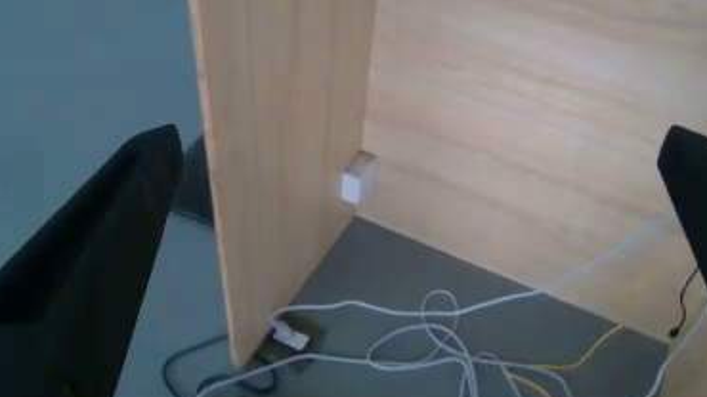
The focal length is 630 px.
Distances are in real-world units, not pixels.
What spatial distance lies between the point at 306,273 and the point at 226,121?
593mm

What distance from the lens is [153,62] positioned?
5.910 feet

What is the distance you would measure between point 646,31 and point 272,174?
0.62 m

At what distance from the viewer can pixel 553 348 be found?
1.29 metres

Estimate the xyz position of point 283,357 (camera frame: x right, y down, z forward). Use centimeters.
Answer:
(-13.4, 31.1, 125.6)

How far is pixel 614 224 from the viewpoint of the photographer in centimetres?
118.5

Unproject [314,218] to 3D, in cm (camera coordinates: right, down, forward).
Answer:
(-7.5, 3.9, 125.9)

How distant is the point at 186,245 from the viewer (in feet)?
4.60

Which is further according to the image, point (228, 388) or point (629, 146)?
point (228, 388)

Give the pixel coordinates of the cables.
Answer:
[438, 359]

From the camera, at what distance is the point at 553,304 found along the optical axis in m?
1.35

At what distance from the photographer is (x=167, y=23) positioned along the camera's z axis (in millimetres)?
1913

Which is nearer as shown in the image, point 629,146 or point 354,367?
point 629,146

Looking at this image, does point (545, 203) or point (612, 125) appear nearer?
point (612, 125)

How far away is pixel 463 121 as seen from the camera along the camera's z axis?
3.892 feet

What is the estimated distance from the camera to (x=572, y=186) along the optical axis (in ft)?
3.85

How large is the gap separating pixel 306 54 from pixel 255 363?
2.046 ft

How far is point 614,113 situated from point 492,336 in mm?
527
